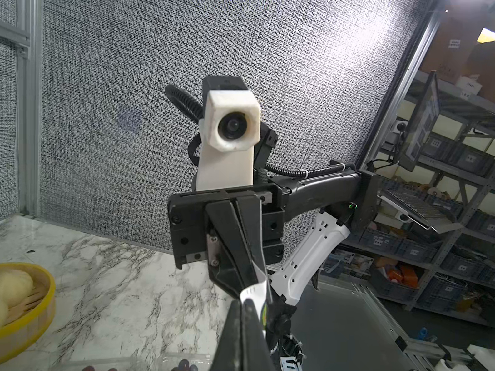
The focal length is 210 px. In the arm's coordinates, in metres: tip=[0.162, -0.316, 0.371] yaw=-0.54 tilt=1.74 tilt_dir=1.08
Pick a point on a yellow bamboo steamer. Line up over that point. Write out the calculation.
Yellow bamboo steamer: pixel (2, 345)
Going straight down, the gripper lands: below the image
Gap right in the image ≈ -0.275 m
Gap up in the image ≈ 0.161 m
Image right, in the arm's axes = (cos(yaw), sin(yaw)) = (cos(-0.54), sin(-0.54)) = (0.858, -0.514)
Image up, in the arm's axes = (-sin(yaw), cos(yaw)) = (0.514, 0.858)
Move = gap right × image right + gap up × image up = -0.275 × (0.858, -0.514) + 0.161 × (0.514, 0.858) = (-0.153, 0.279) m
New position = tip + move = (0.162, -0.316) + (-0.153, 0.279) = (0.009, -0.037) m
Distance to move = √((-0.153)² + 0.279²) = 0.318 m
Lined up to begin with (within 0.02 m)? 0.318 ≥ 0.02, so no
